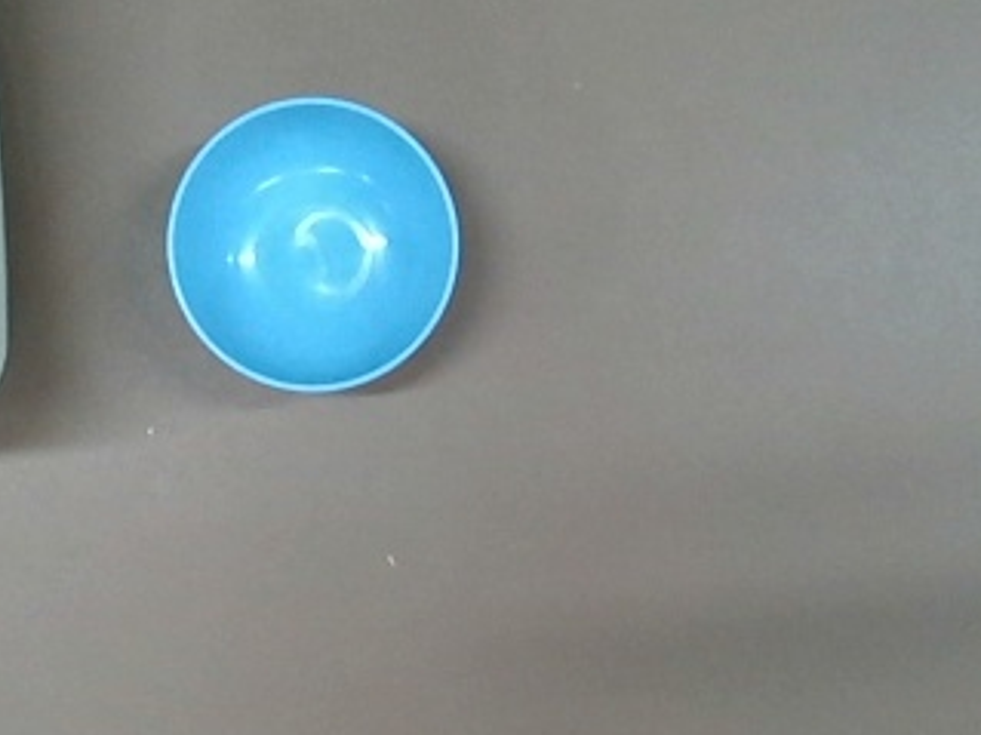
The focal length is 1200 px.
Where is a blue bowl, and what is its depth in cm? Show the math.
Position in the image: (312, 210)
Opposite edges: (313, 99), (313, 392)
Size in pixels = 392 - 99 = 293 px
Real size ≈ 13.9 cm
Depth = focal length * real size / size in pixels = 1200 * 13.9 / 293 = 56.9 cm
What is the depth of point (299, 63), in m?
0.599
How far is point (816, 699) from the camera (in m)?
0.627
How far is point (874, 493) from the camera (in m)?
0.618
